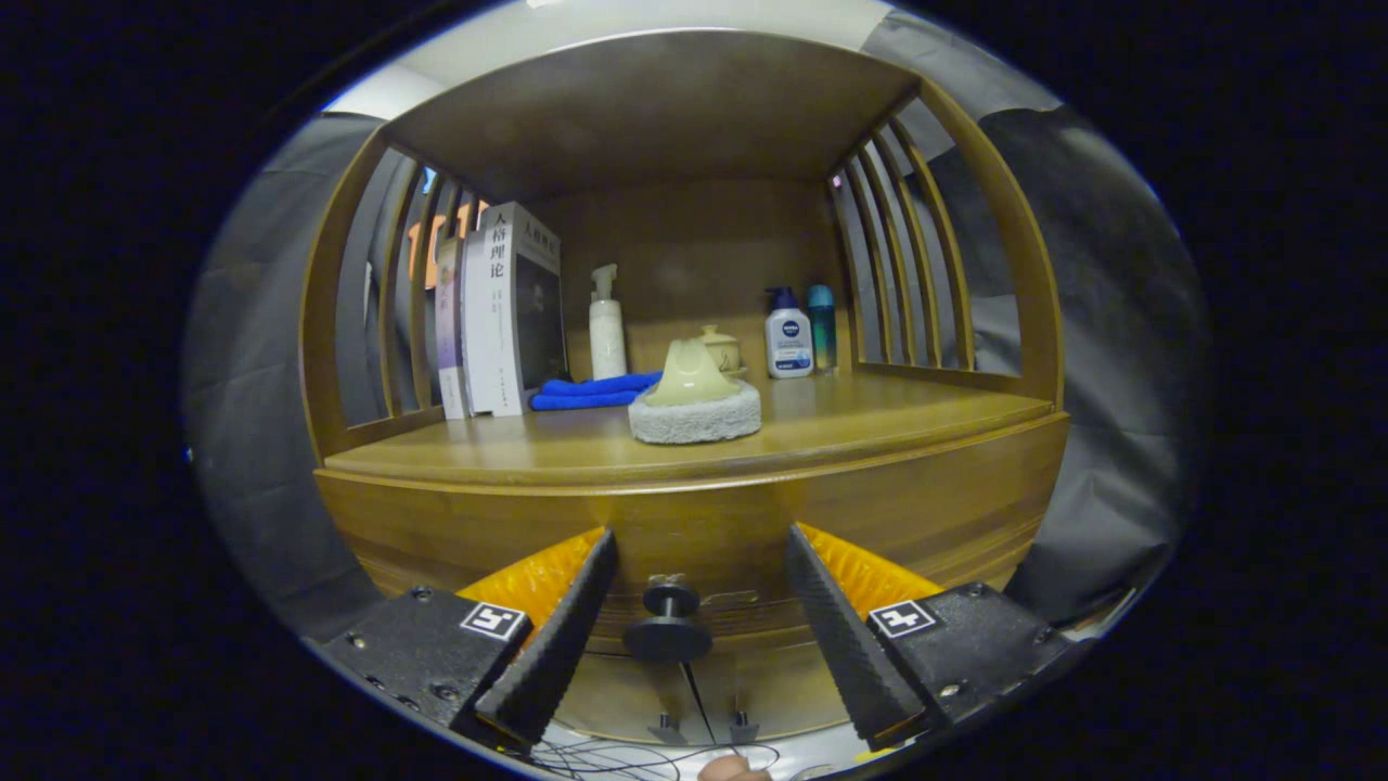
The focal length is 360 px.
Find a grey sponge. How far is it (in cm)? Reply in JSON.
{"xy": [724, 419], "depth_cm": 17.3}
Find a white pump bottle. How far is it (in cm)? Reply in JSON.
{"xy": [604, 310], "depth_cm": 42.9}
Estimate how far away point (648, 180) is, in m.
0.424
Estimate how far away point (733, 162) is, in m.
0.384
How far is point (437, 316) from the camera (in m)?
0.302
